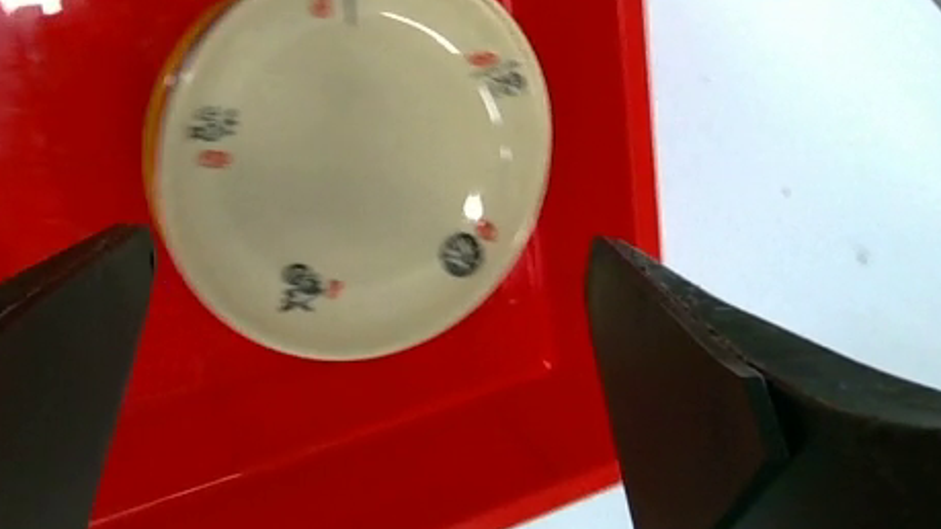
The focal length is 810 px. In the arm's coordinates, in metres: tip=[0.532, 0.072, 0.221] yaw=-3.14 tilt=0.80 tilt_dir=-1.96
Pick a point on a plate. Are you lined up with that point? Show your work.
Plate: pixel (347, 130)
Where the gripper would land if lowered straight down: (226, 139)
Error right in the image: about 0.046 m
Error up in the image: about 0.001 m
Image right, in the arm's axes = (cos(yaw), sin(yaw)) = (cos(-3.14), sin(-3.14)) = (-1.000, -0.002)
Image up, in the arm's axes = (-sin(yaw), cos(yaw)) = (0.002, -1.000)
Move = error right * image right + error up * image up = 0.046 * (-1.000, -0.002) + 0.001 * (0.002, -1.000) = (-0.046, -0.001) m
Goal = tip + move = (0.532, 0.072) + (-0.046, -0.001) = (0.486, 0.071) m
Distance to move = sqrt((-0.046)^2 + (-0.001)^2) = 0.046 m
Lined up (within 0.02 m)? 0.046 >= 0.02, so no
